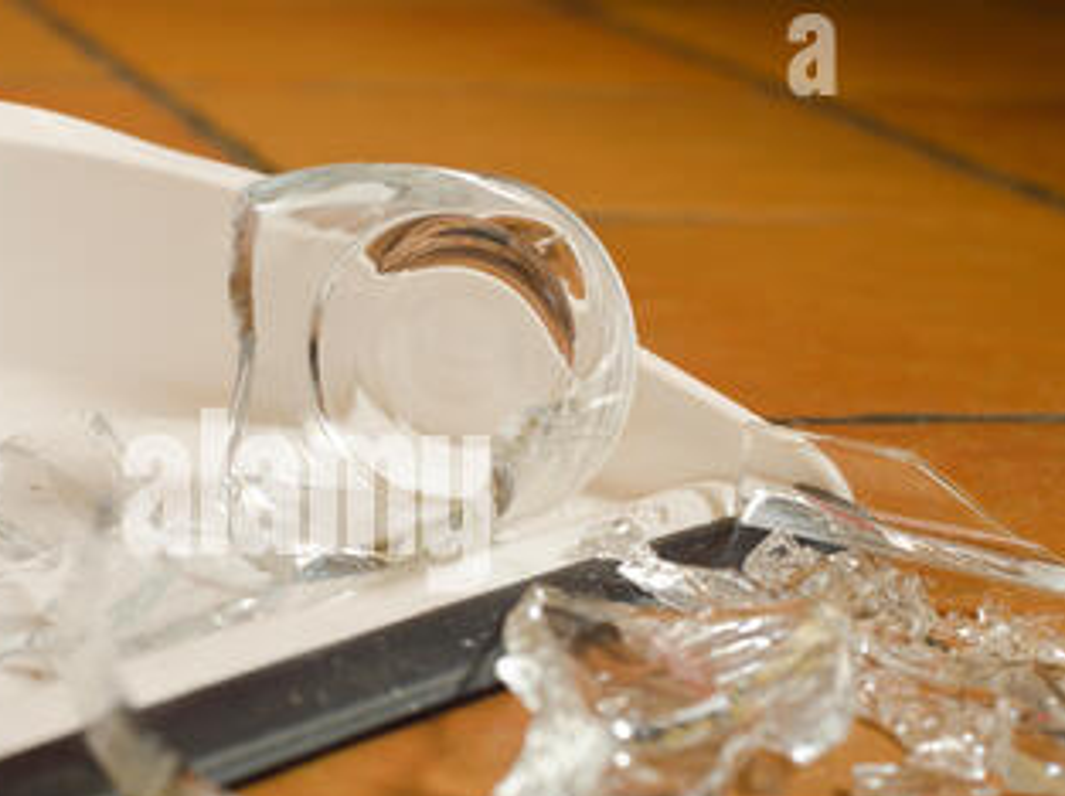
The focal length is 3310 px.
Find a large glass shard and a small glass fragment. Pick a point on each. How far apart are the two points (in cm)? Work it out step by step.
Large glass shard: pixel (420, 352), depth: about 63.9 cm
Small glass fragment: pixel (678, 699), depth: about 54.9 cm
Difference across the image: about 7.4 cm
Depth difference = 63.9 - 54.9 = 9.0 cm
Distance = sqrt(difference across the image^2 + depth difference^2) = sqrt(7.4^2 + 9.0^2) = 11.7 cm
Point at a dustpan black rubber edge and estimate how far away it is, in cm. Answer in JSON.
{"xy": [307, 702], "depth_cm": 55.1}
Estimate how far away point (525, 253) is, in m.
0.629
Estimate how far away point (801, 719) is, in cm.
55.1
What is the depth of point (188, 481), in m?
0.667
